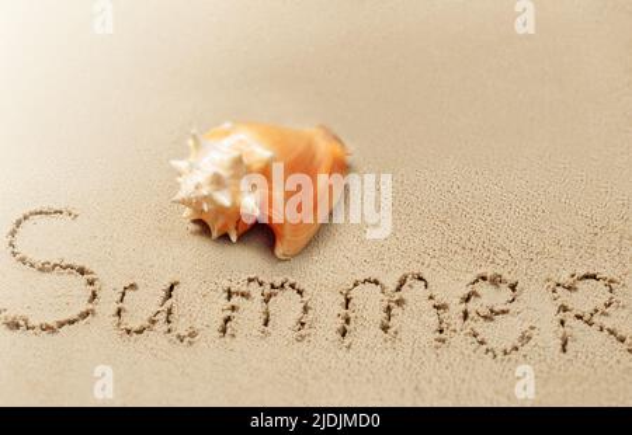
Query: For this image, determine the depth of the seashell @ (264, 163).
1. 44.5 centimetres
2. 78.5 centimetres
Result: 2
Query: Estimate the camera's range to the spot at (545, 177).
1. 83.0 centimetres
2. 145.7 centimetres
Result: 1
Query: Compare the depth of the spot at (235, 156) and the spot at (554, 24). Which is farther?
1. the spot at (554, 24)
2. the spot at (235, 156)
Result: 1
Query: Estimate depth: the spot at (198, 118).
1. 183.2 centimetres
2. 42.8 centimetres
3. 88.6 centimetres
Result: 3
Query: how far between the seashell @ (264, 163) and the spot at (235, 156)
1. 3.7 centimetres
2. 2.2 centimetres
3. 6.3 centimetres
Result: 2
